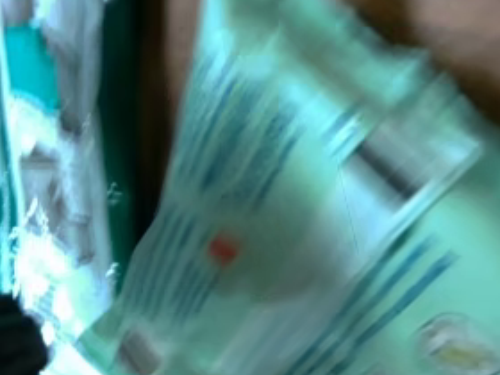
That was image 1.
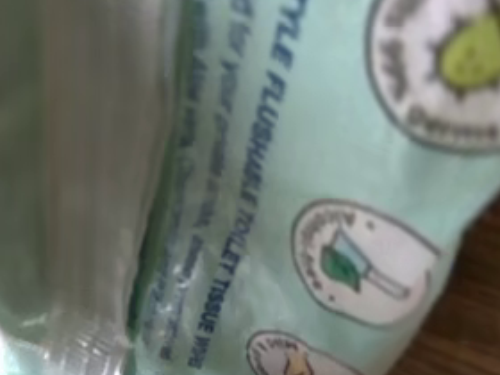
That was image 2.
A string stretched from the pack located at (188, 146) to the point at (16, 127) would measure 2.2 cm.
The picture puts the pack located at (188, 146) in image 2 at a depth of 6.2 cm.
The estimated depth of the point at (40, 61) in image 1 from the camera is 14.9 cm.
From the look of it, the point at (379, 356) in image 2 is 6.9 cm from the camera.
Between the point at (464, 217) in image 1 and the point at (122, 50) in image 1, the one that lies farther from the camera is the point at (122, 50) in image 1.
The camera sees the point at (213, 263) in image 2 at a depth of 6.9 cm.
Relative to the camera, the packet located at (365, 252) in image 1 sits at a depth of 10.1 cm.
